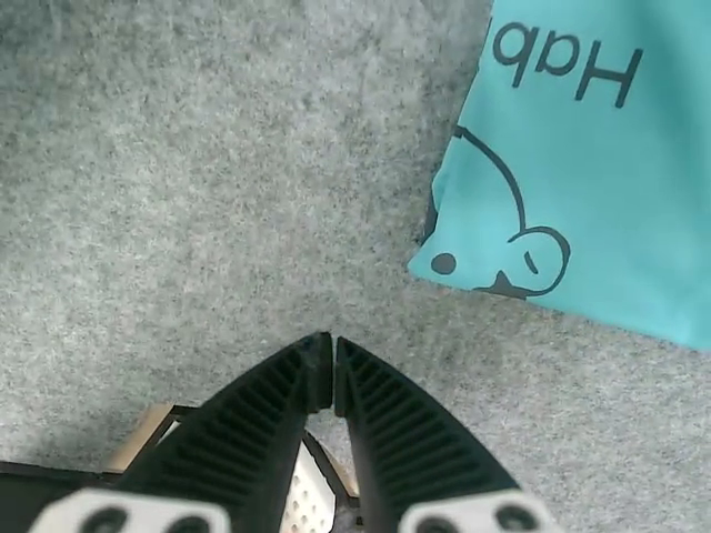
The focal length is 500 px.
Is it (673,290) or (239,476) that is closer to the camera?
(239,476)

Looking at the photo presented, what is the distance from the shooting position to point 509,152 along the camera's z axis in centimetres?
17.9

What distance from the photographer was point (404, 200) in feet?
0.702

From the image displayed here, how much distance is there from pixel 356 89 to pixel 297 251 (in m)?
0.073

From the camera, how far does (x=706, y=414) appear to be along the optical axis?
0.256 metres

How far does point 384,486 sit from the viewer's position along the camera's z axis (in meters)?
0.084

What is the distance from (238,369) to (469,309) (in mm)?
116

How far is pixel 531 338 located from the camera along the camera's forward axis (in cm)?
23.9

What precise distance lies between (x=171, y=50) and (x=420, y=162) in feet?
0.348

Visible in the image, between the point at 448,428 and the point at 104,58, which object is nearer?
the point at 448,428

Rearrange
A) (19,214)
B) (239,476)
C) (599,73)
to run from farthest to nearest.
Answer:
(19,214) > (599,73) > (239,476)

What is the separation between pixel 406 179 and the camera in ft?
0.691

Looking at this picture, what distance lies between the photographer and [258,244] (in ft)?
0.732

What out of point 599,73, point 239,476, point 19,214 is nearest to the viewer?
point 239,476

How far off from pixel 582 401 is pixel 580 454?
1.36 inches

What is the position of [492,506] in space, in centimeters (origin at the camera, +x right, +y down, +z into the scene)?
(2.0, 3.5, 7.3)

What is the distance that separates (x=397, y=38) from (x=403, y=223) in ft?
0.241

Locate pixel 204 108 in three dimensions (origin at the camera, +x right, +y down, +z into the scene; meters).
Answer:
(-0.058, -0.062, 0.201)

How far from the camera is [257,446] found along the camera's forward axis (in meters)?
0.092

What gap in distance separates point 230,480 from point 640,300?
0.174m

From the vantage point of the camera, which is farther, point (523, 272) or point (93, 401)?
point (93, 401)

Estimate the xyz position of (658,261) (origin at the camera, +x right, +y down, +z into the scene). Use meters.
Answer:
(0.113, 0.000, 0.186)

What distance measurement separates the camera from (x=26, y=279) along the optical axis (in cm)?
23.1
